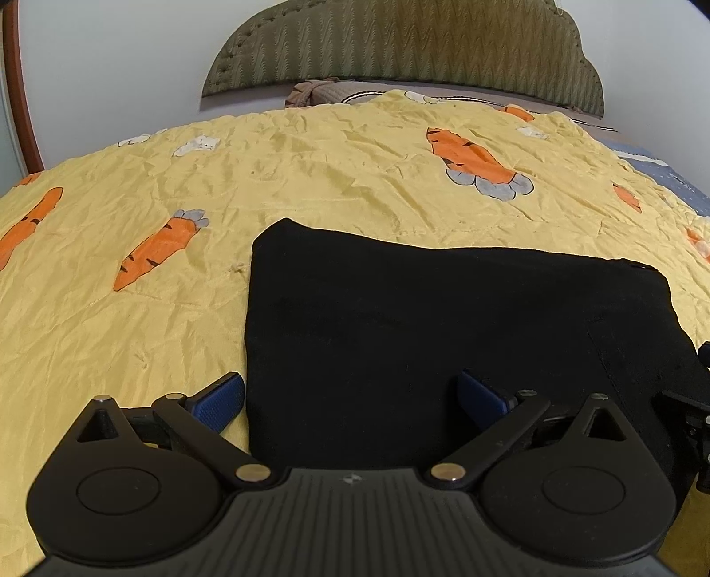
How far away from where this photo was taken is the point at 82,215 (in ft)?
0.852

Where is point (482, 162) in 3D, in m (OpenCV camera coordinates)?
(0.158, -0.162, 0.357)

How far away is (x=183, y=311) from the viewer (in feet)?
0.593

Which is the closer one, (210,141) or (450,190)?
(450,190)

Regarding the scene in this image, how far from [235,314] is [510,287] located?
0.513 ft

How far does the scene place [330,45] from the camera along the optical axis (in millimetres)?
915

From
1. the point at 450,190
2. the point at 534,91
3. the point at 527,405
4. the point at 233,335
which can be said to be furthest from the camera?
the point at 534,91

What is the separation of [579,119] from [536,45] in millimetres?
419

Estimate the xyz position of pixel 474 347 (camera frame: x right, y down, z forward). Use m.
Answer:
(0.059, 0.025, 0.151)

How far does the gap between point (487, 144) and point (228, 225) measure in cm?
37.3

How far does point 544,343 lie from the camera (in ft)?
0.495

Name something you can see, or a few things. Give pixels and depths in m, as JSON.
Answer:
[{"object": "yellow carrot-print bedspread", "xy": [311, 178], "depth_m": 0.300}, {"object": "black pants", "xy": [422, 320], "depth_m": 0.160}, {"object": "olive padded headboard", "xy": [400, 45], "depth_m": 0.969}]

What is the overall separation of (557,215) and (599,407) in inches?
10.75

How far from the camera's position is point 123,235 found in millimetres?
237

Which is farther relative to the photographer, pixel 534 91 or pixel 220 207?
pixel 534 91

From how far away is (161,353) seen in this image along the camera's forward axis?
158 mm

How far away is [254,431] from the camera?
126mm

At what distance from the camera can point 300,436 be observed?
0.122m
